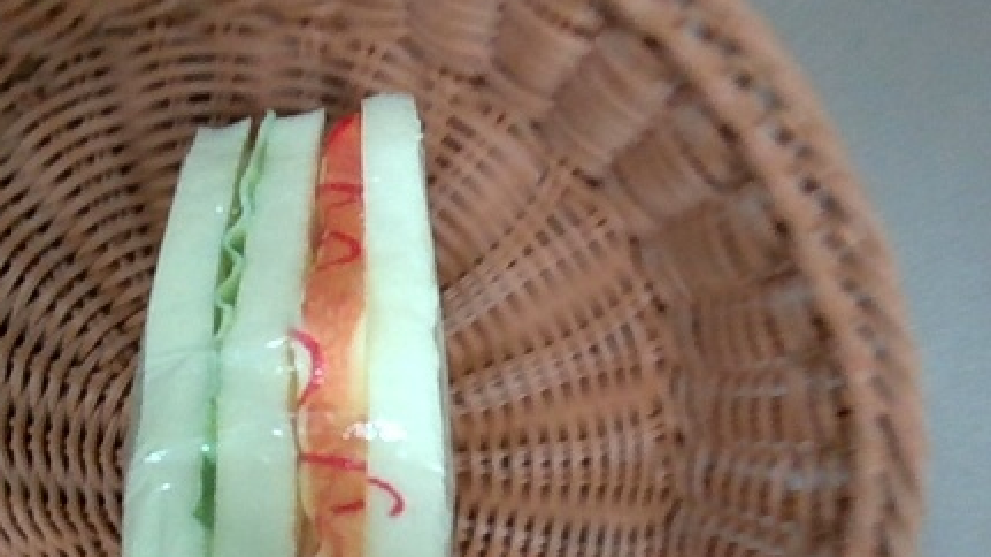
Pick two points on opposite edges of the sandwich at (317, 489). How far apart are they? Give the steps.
Real span ≈ 4.7 cm
Endpoints: (125, 489), (451, 489)
Span in pixels = 451 - 125 = 326 px
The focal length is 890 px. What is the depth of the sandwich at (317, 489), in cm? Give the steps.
Depth = focal length * real span / span in pixels = 890 * 4.7 / 326 = 12.8 cm
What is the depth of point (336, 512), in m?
0.12
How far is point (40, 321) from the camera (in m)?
0.22
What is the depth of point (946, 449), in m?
0.24
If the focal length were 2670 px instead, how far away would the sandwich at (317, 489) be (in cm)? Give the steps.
Depth = focal length * real span / span in pixels = 2670 * 4.7 / 326 = 38.5 cm
